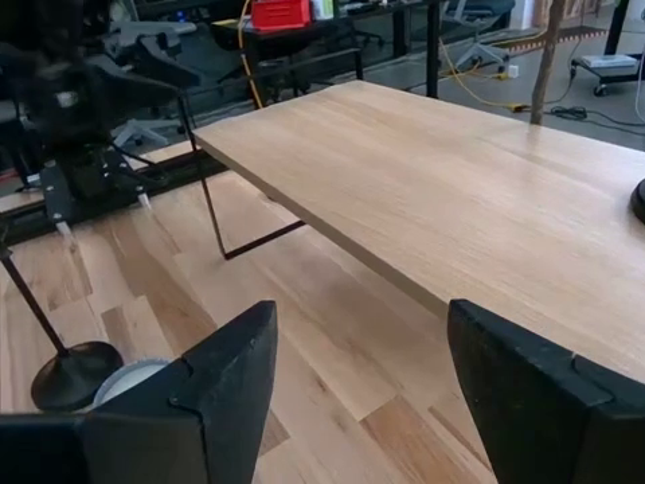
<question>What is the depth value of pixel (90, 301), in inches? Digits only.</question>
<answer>17.7</answer>
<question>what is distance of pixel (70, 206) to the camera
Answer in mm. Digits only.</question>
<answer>580</answer>
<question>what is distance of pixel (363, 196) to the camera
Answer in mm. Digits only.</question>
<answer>265</answer>
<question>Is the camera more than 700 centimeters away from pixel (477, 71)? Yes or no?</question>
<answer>No.</answer>
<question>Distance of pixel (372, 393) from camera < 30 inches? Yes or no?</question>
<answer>Yes.</answer>
